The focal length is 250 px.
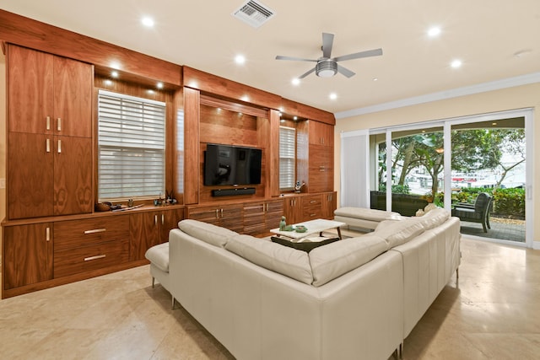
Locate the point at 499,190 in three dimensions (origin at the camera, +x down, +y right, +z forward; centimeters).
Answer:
(18, 408, 438)

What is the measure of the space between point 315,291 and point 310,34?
9.18ft

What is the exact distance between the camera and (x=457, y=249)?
2703 mm

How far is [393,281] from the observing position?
4.72 ft

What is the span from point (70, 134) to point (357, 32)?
3473mm

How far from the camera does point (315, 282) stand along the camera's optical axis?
1131 mm

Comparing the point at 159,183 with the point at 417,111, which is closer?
the point at 159,183

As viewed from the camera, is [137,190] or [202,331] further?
[137,190]

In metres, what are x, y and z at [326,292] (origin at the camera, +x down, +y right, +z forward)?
(0.49, 0.24, 1.06)

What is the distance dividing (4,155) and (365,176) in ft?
21.1

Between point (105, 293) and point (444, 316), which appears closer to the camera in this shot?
point (444, 316)

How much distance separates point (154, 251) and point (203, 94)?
2.68 meters

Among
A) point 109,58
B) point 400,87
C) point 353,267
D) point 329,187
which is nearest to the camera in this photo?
point 353,267

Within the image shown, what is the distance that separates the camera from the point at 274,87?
4.61 meters

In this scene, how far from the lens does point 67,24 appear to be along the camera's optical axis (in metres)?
2.67

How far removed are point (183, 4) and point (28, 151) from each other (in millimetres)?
2213

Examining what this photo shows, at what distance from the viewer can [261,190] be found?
5.18 meters

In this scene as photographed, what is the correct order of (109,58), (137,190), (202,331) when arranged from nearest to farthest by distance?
(202,331) < (109,58) < (137,190)

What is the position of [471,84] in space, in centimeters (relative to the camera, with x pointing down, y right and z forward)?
(-172, 363, 445)

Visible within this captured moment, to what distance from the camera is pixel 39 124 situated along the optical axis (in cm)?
264

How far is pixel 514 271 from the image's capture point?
3.10m

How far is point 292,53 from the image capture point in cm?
331

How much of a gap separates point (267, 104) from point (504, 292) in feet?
14.2
